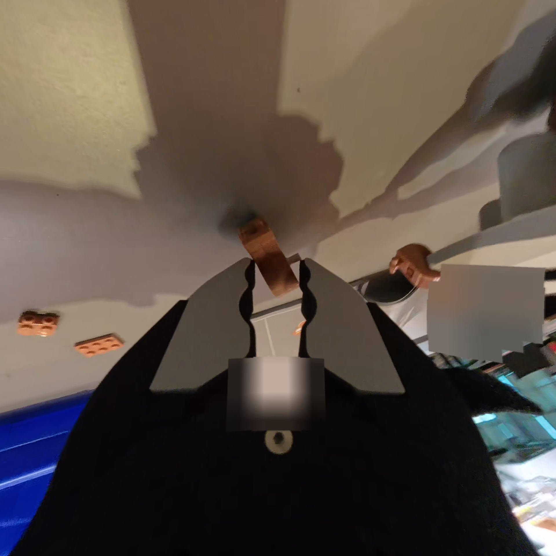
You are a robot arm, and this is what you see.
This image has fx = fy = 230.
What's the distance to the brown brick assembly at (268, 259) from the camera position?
The camera sees the brown brick assembly at (268, 259) at a depth of 4.9 inches.
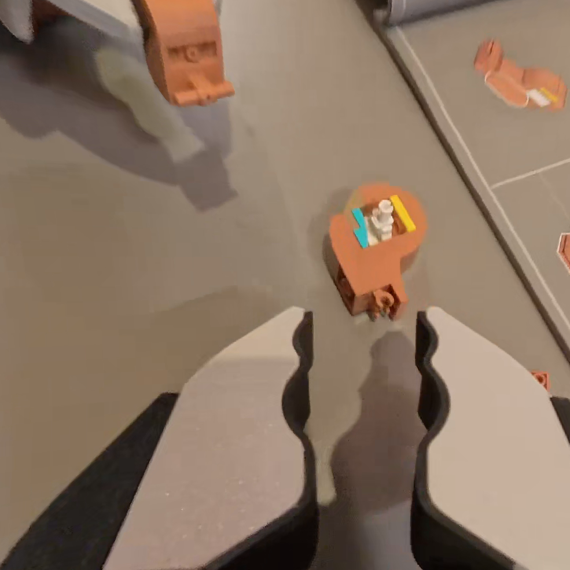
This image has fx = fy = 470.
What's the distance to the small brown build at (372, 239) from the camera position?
The camera sees the small brown build at (372, 239) at a depth of 6.8 inches.
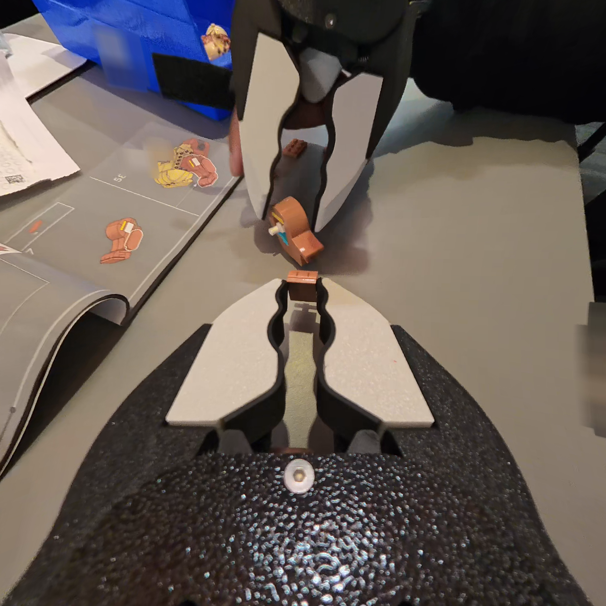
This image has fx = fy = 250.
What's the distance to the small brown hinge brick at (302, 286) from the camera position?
The camera sees the small brown hinge brick at (302, 286) at a depth of 5.4 inches.
